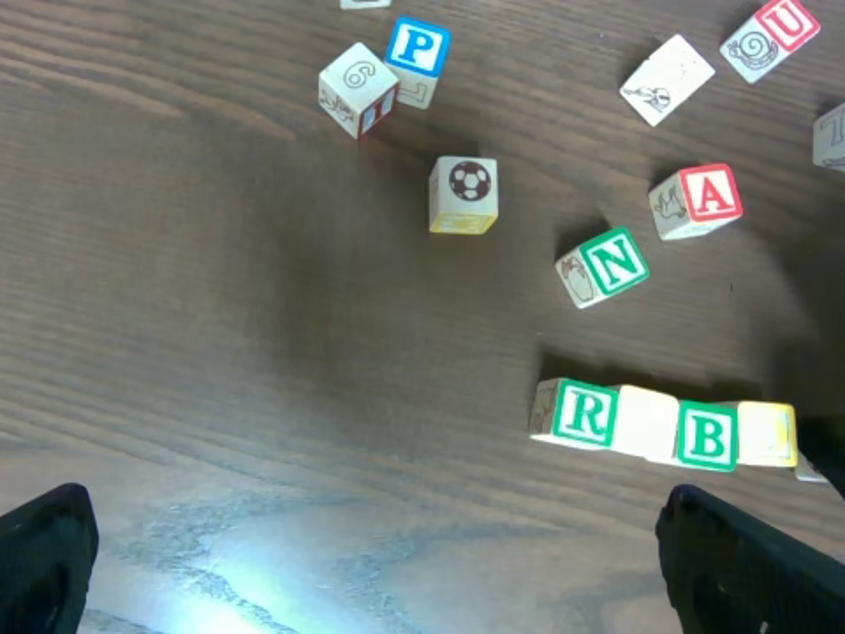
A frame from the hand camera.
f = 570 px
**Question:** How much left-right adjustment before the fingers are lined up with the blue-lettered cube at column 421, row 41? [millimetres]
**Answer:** right by 26 mm

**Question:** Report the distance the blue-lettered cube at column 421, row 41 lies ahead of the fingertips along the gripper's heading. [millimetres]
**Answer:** 258 mm

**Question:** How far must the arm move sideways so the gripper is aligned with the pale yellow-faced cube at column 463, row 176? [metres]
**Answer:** right by 0.046 m

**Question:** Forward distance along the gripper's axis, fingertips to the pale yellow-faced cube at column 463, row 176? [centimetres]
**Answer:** 21.5 cm

